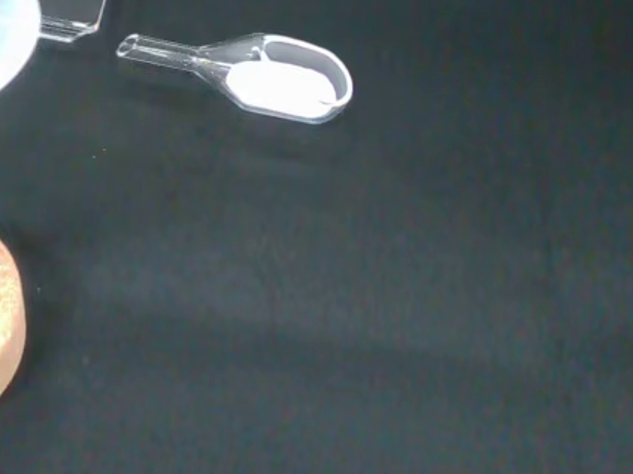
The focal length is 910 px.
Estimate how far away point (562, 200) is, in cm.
41.4
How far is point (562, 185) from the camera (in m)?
0.418
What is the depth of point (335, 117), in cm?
42.1
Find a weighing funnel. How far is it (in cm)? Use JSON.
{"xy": [270, 78], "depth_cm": 41.1}
